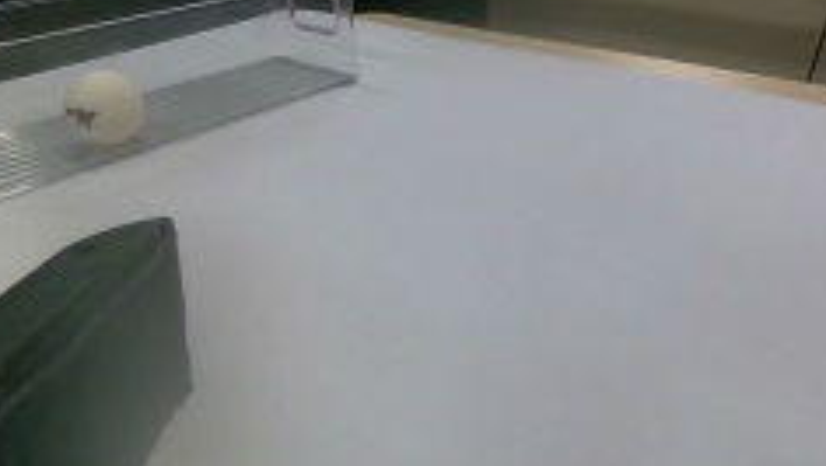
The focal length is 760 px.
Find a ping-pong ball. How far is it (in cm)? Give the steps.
Position in the image: (103, 96)
Edges: (64, 106), (141, 106)
Apparent size = 141 − 64 = 77 px
True size ≈ 3.7 cm
Depth = focal length × true size ÷ apparent size = 760 × 3.7 ÷ 77 = 36.5 cm
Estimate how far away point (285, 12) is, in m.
0.456
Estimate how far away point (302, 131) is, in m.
0.438
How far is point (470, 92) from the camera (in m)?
0.482
